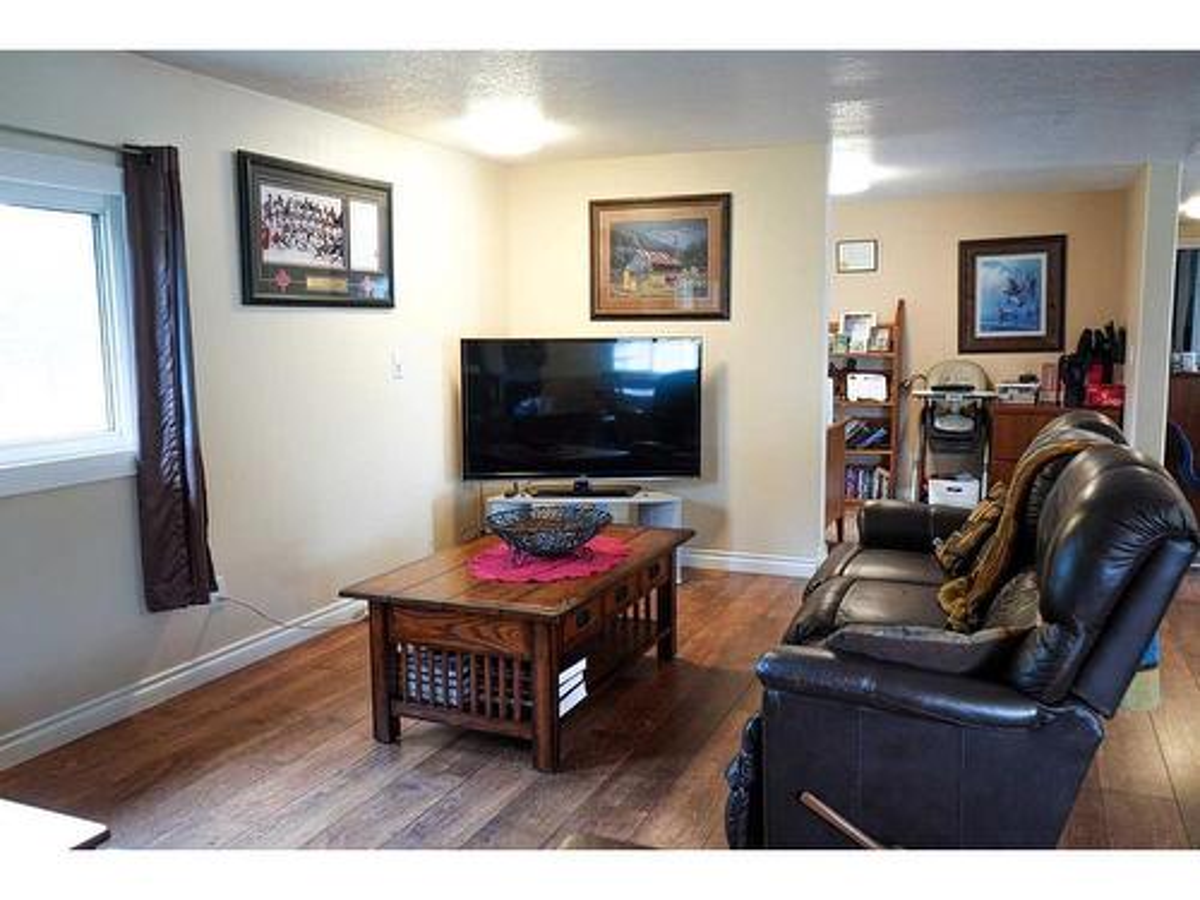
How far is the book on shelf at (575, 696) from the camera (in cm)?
290.4
